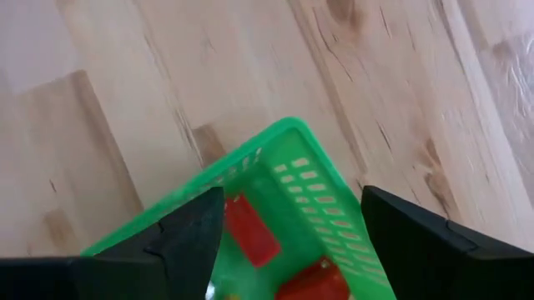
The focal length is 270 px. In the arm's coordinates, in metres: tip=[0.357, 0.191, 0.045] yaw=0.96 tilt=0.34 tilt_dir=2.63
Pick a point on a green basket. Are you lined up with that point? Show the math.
Green basket: pixel (279, 169)
Going straight down, the gripper lands at: (295, 183)
Error right in the image ≈ -0.009 m
Error up in the image ≈ 0.006 m
Image right, in the arm's axes = (cos(yaw), sin(yaw)) = (cos(0.96), sin(0.96)) = (0.574, 0.819)
Image up, in the arm's axes = (-sin(yaw), cos(yaw)) = (-0.819, 0.574)
Move = error right × image right + error up × image up = -0.009 × (0.574, 0.819) + 0.006 × (-0.819, 0.574) = (-0.010, -0.004) m
Target = tip + move = (0.357, 0.191) + (-0.010, -0.004) = (0.347, 0.187) m
Distance to move = √((-0.010)² + (-0.004)²) = 0.011 m
Lined up (within 0.02 m)? 0.011 < 0.02, so yes
